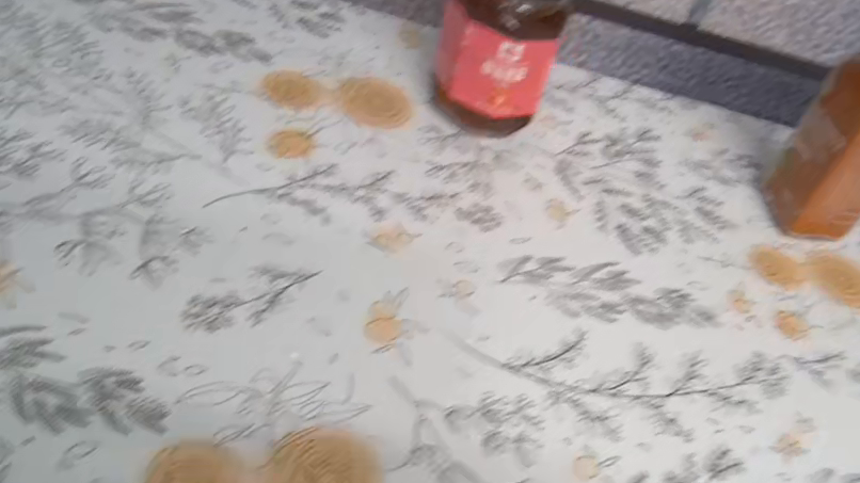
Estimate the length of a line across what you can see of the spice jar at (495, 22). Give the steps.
Real span: about 5.5 cm
Opposite edges: (444, 8), (558, 40)
Apparent span = sqrt((558 - 444)^2 + (40 - 8)^2) = 118 px
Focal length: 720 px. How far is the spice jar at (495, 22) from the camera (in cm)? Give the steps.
Distance from the camera = focal length * real span / apparent span = 720 * 5.5 / 118 = 33.6 cm
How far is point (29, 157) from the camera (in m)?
0.290
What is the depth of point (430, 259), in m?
0.316
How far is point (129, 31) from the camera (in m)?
0.352
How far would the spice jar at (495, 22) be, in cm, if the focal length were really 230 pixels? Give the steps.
Distance from the camera = focal length * real span / apparent span = 230 * 5.5 / 118 = 10.7 cm
